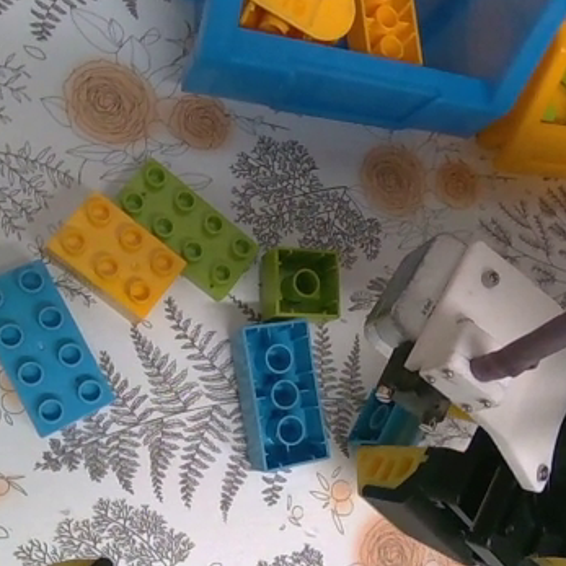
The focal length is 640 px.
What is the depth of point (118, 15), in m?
0.291
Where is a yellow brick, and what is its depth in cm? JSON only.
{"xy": [113, 253], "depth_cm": 26.0}
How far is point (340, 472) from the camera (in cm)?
31.1
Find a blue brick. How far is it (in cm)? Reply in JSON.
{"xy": [36, 346], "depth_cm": 24.5}
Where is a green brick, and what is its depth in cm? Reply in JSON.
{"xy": [188, 227], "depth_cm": 28.4}
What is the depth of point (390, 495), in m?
0.250
